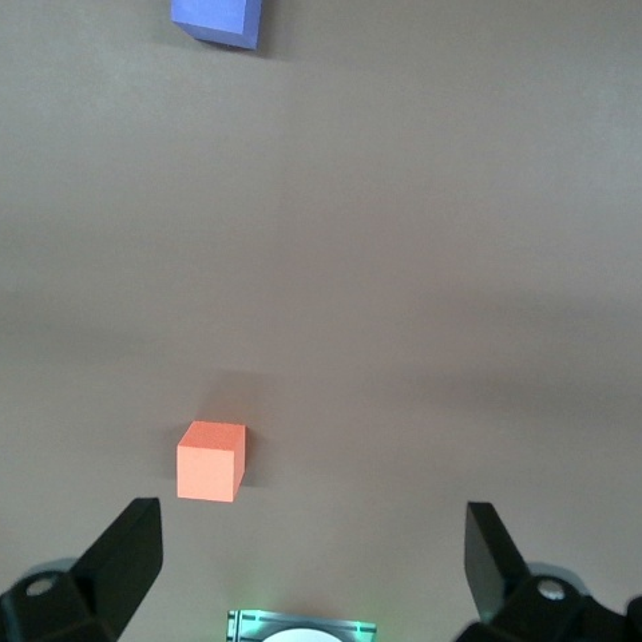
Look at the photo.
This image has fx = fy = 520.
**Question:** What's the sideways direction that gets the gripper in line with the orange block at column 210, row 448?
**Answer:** Left.

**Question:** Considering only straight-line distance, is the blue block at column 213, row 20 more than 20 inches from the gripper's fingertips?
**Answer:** Nope.

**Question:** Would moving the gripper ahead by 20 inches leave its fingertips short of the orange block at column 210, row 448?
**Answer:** Nope.

